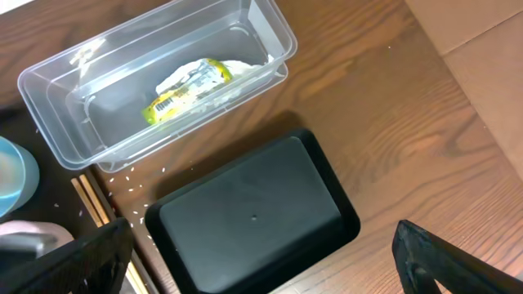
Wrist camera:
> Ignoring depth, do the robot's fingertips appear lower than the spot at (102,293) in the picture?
no
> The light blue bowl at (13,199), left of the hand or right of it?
left
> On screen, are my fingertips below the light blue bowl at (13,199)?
yes
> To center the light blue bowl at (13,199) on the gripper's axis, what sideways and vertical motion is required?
32.0 cm left; 13.4 cm down
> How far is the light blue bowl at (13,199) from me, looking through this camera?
~34.1 cm
